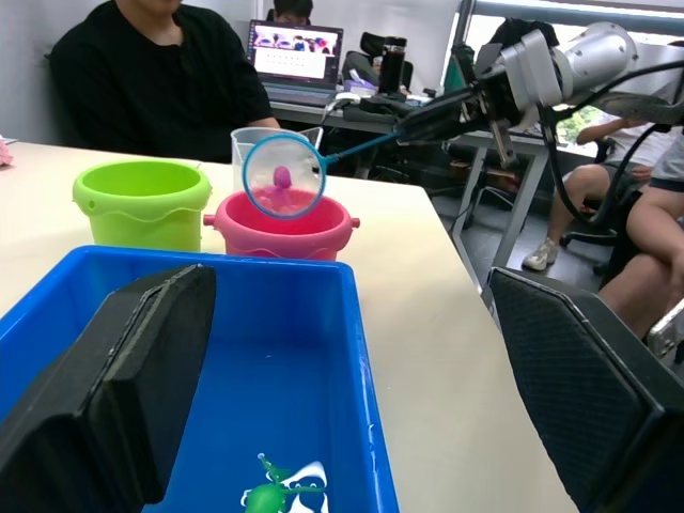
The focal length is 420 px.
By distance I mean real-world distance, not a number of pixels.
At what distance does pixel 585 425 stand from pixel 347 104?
1.27 metres

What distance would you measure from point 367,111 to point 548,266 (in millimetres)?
1369

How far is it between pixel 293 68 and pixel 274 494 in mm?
1393

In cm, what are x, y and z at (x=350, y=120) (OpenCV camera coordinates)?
(2.8, -38.9, 119.6)

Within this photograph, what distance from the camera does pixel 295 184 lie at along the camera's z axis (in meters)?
0.35

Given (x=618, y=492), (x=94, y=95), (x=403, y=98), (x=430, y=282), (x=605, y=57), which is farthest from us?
(x=403, y=98)

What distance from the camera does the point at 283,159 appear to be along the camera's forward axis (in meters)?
0.35

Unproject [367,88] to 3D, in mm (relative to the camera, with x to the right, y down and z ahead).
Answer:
(89, -551, 1368)

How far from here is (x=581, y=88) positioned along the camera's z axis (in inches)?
12.89

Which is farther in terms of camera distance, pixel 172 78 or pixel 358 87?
pixel 358 87

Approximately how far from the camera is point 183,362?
76mm

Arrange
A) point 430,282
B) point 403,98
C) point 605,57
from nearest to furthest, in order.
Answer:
point 605,57, point 430,282, point 403,98

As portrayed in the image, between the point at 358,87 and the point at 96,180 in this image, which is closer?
the point at 96,180

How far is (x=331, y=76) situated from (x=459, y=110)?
1.16 m

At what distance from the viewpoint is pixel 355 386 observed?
0.20m

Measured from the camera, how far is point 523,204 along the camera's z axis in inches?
52.53

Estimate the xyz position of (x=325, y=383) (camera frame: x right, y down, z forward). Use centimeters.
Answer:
(-1.0, 8.5, 27.9)

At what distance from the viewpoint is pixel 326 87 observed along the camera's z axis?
4.571 ft

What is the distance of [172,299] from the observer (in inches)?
2.85

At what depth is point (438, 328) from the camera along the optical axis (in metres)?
0.37

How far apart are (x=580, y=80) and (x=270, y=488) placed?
1.172ft

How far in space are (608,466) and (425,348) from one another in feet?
0.96
